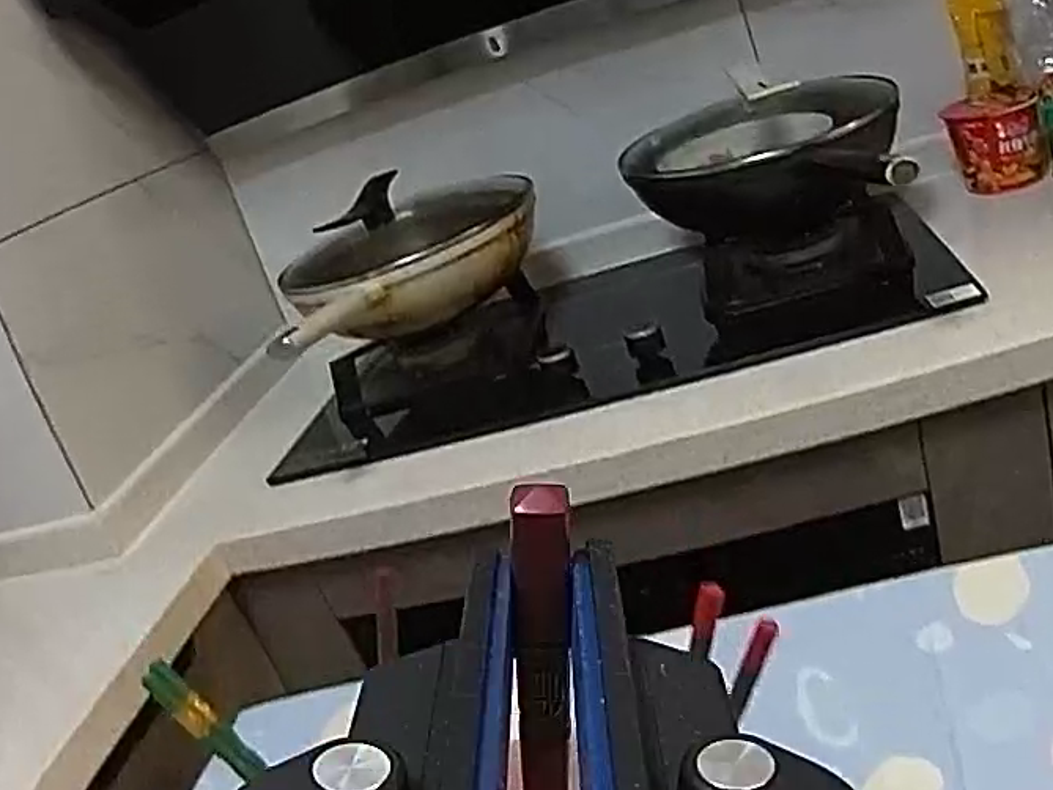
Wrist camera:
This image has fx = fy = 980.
max dimension of the pan at 772,162 (cm): 28
range to the pan at 772,162 (cm): 91
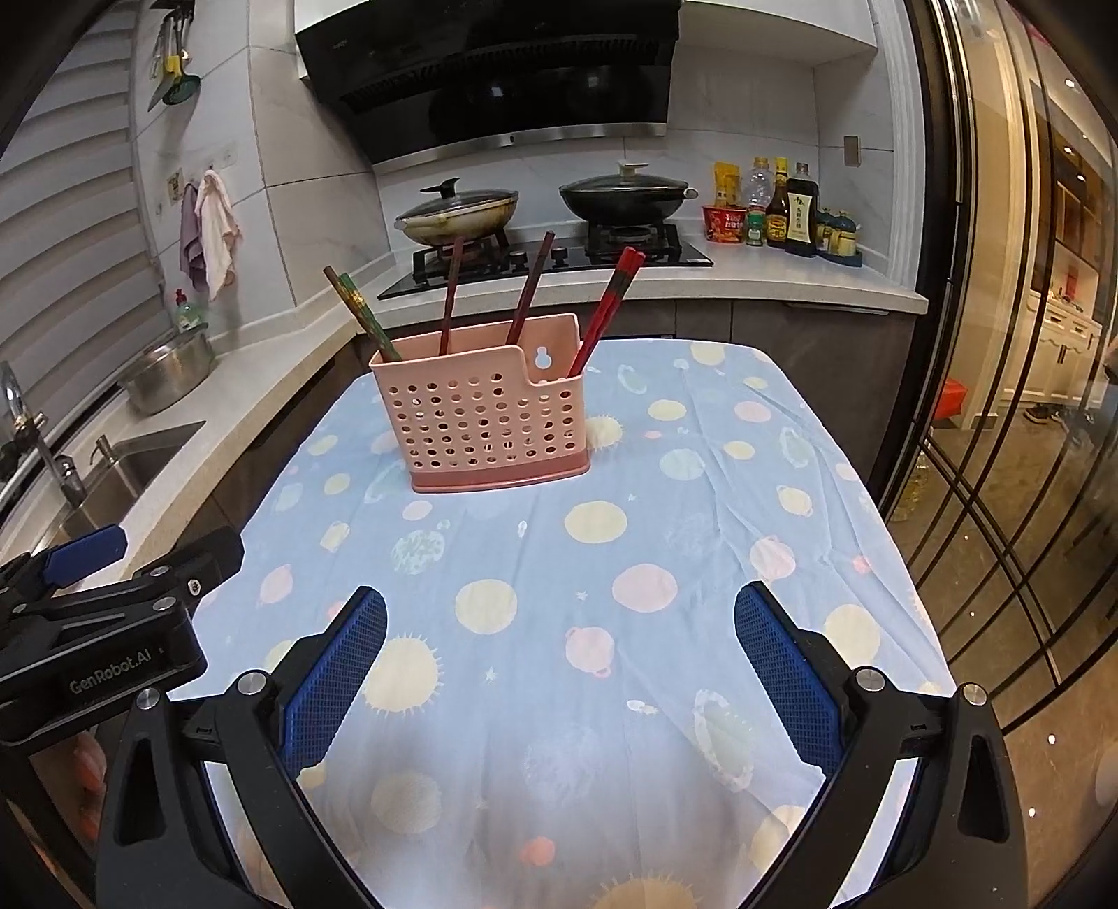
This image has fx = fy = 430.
range to the blue planet-print cloth at 560,730 (cm): 24
